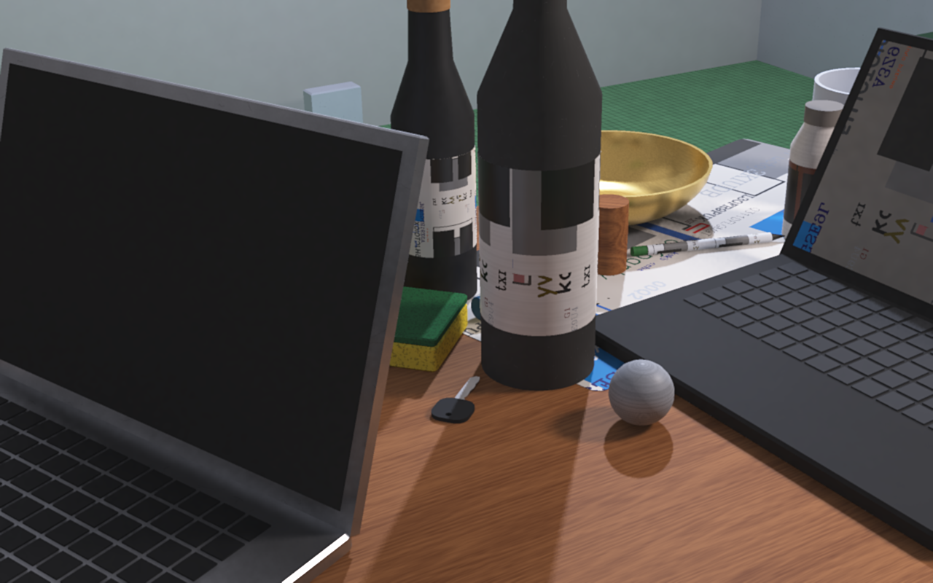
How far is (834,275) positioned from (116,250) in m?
0.51

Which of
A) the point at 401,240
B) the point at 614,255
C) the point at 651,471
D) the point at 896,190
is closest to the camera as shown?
the point at 401,240

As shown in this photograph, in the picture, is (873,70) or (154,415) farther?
(873,70)

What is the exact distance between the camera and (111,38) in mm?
3167

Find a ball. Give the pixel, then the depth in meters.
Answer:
(641, 392), 0.706 meters

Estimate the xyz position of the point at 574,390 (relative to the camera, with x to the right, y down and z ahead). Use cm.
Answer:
(6.9, 6.4, 76.9)

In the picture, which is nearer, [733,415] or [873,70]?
[733,415]

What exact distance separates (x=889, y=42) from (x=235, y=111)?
1.663ft

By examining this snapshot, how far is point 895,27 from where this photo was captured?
365.1 cm

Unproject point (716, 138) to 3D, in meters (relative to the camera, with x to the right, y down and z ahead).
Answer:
(0.725, -0.444, 3.462)

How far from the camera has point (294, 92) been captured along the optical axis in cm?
346.6

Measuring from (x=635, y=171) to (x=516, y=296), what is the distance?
0.39 m

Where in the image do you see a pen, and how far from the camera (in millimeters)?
(703, 244), 962 millimeters

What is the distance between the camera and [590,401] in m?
0.76

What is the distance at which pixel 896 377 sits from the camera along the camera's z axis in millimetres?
748

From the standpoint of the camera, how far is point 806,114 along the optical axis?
3.087 ft

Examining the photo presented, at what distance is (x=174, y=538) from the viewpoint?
61.7cm

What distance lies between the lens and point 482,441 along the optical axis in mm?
716

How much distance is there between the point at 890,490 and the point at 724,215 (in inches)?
16.80
